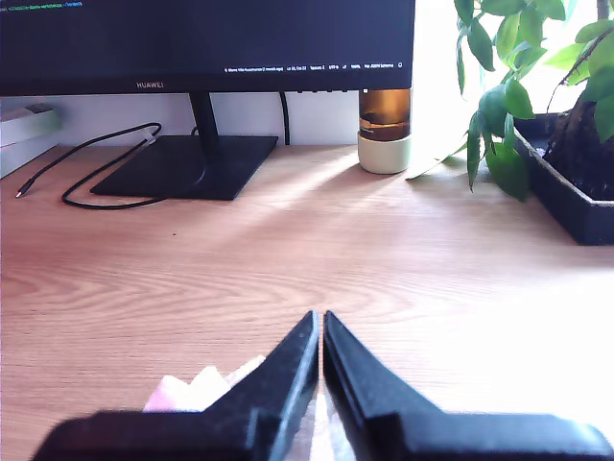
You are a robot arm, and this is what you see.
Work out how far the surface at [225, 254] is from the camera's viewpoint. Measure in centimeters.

Approximately 38.3 centimeters.

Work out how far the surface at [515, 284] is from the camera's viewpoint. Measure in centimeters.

Approximately 31.9 centimeters.

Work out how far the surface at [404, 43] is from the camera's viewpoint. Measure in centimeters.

Approximately 38.3 centimeters.

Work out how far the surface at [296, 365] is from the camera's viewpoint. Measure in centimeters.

Approximately 9.5 centimeters.

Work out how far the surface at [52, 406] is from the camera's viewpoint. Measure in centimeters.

Approximately 26.1 centimeters.

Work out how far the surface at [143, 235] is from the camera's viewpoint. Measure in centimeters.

Approximately 41.9 centimeters.

